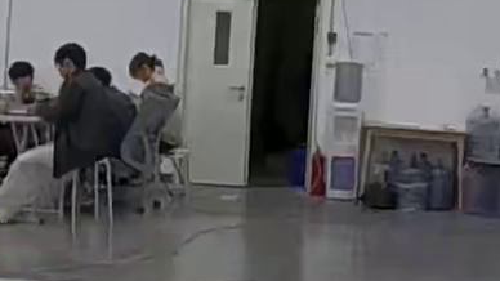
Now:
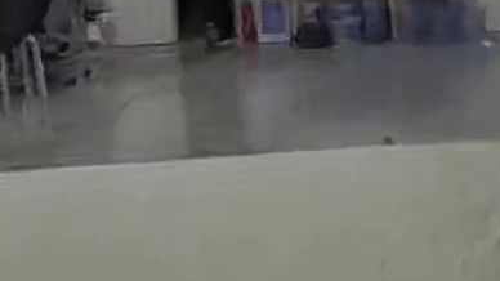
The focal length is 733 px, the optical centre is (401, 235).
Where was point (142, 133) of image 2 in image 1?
[202, 270]
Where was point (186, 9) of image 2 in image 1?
[259, 157]
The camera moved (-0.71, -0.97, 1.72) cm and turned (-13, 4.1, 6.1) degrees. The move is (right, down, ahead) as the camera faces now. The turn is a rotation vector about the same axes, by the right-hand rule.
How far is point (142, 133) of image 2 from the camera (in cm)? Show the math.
Same point in image 1: (202, 270)
Lens distortion: too large to triangulate
Depth by eye ≈ 389.2 cm
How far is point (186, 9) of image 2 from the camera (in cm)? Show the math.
Same point in image 1: (259, 157)
Lens distortion: too large to triangulate
Depth by eye ≈ 707.6 cm
